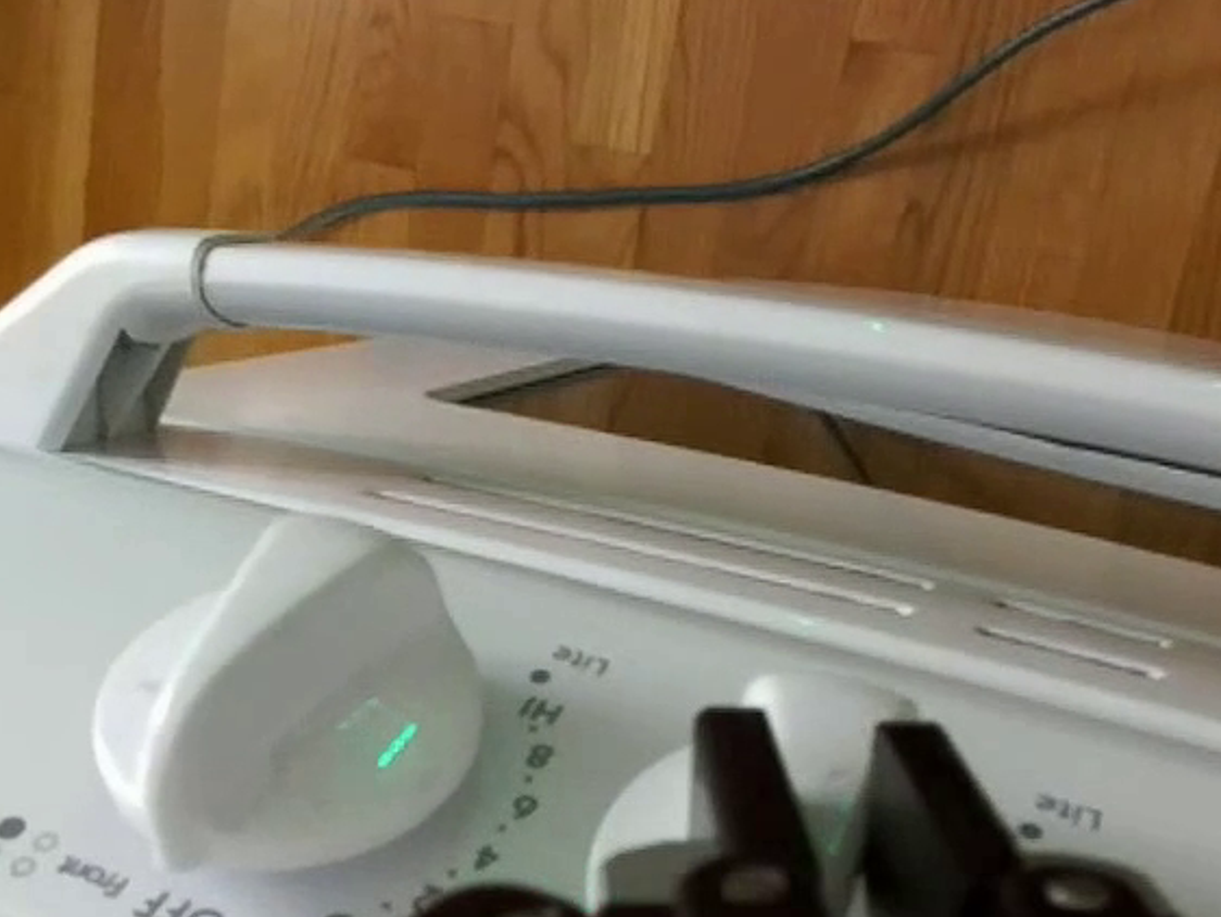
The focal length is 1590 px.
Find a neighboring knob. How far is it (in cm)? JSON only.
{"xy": [296, 694], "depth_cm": 19.7}
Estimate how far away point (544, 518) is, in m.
0.319
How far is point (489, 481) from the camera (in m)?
0.342
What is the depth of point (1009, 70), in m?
0.974
